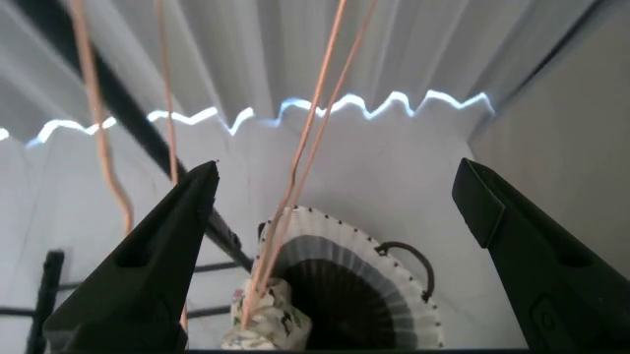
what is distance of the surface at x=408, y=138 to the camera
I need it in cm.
Around 132.8 centimetres.
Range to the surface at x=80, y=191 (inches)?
Around 47.3 inches.
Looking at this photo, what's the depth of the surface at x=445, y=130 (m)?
Around 1.342 metres.
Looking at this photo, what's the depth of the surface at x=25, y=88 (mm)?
Around 1107 millimetres.
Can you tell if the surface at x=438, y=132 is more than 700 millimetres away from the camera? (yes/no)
Yes.
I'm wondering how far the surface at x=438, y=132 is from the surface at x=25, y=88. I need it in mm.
Around 1562 millimetres.
